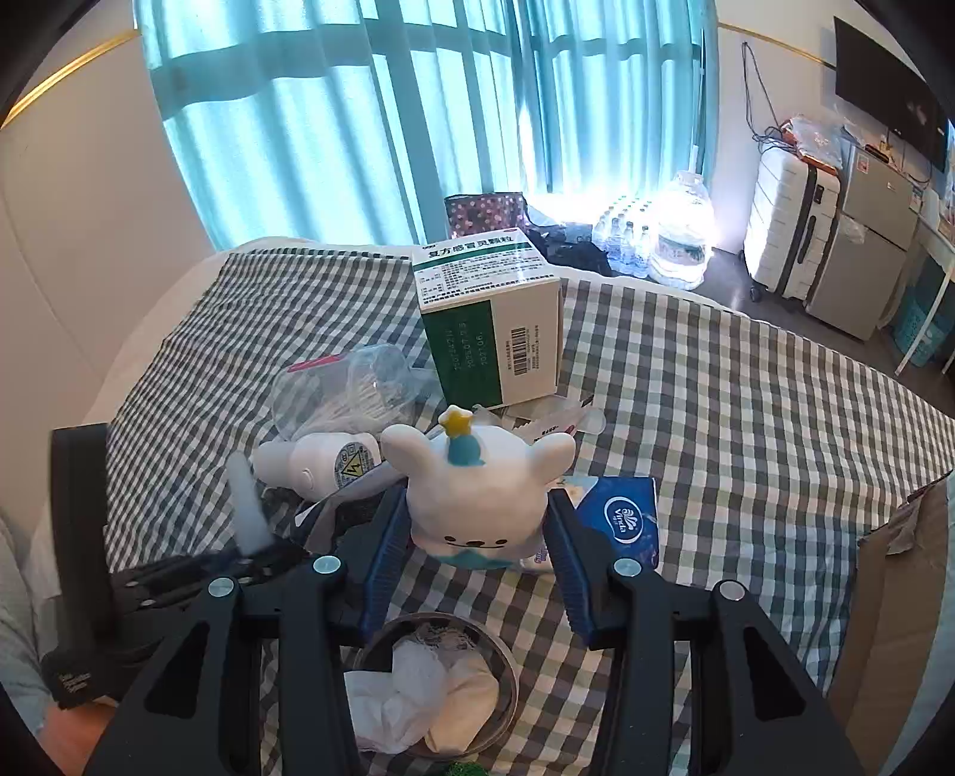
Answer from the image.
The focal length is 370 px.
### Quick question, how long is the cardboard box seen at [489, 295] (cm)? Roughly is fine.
11 centimeters.

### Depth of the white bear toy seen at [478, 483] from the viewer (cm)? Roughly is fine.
9 centimeters.

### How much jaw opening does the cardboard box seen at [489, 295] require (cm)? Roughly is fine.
7 centimeters.

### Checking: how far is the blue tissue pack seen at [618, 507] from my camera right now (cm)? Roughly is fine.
17 centimeters.

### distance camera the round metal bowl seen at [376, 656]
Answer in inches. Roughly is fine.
5 inches.

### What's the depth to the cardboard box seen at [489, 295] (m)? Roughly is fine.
0.17 meters.

